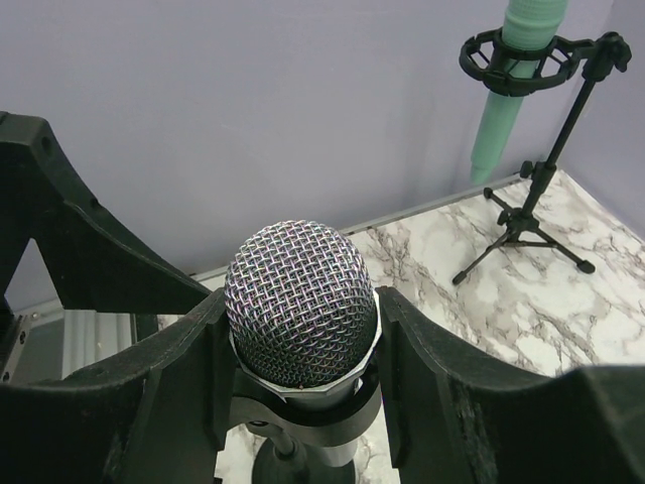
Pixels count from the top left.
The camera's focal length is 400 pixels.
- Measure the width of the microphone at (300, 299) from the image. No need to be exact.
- roughly 4 centimetres
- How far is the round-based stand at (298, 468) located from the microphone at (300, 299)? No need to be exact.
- roughly 37 centimetres
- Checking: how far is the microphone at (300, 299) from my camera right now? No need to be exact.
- roughly 11 centimetres
